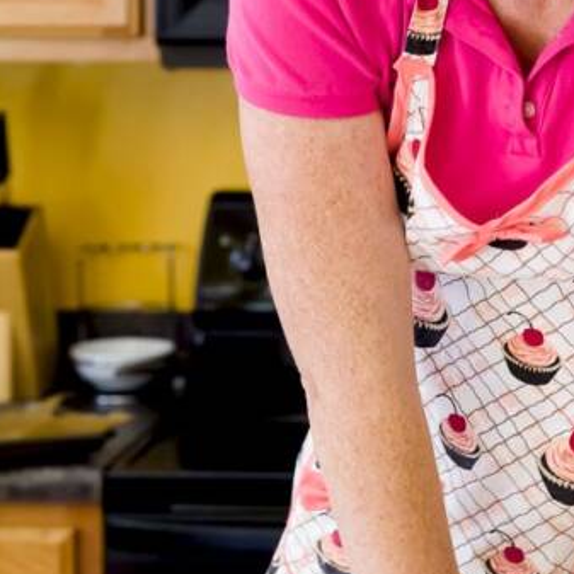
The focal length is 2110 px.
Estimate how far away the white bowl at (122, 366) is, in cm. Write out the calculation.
Edges: (68, 356), (175, 351)
True size ~ 14.3 cm
Apparent size = sqrt((175 - 68)**2 + (356 - 351)**2) = 107 px
Depth = focal length * true size / apparent size = 2110 * 14.3 / 107 = 282.0 cm
